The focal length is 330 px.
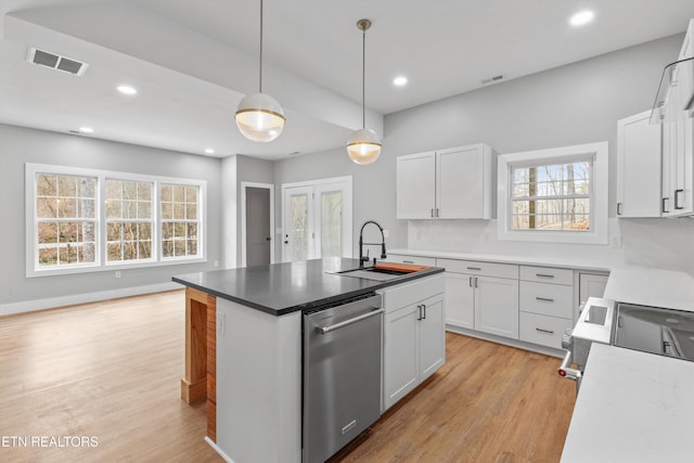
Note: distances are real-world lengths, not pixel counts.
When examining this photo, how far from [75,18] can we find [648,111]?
465cm

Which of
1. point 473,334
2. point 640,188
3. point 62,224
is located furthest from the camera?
point 62,224

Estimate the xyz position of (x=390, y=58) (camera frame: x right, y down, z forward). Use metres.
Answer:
(0.47, -1.86, 3.53)

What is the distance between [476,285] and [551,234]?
3.48ft

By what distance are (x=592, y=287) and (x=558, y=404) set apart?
1212 mm

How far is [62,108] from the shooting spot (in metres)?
3.98

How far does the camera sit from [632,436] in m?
0.63

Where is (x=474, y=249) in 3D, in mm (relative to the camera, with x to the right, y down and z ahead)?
(1654, 239, 4266)

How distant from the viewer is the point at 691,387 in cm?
82

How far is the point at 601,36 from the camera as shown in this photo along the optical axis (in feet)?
10.2

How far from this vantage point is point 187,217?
21.6 ft

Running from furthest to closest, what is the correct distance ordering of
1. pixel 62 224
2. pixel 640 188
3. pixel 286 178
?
pixel 286 178 > pixel 62 224 > pixel 640 188

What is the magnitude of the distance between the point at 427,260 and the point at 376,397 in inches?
88.4

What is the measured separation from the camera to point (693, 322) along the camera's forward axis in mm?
1357

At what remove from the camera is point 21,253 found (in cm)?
470

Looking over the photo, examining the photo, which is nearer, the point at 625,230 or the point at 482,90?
the point at 625,230

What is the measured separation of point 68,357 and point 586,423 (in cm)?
415

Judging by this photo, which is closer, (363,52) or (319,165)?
(363,52)

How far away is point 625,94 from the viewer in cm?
328

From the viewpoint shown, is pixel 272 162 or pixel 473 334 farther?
pixel 272 162

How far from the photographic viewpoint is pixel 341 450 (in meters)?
1.92

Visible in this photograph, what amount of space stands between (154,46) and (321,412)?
308 cm

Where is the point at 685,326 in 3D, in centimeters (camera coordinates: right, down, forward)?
(135, 38, 131)
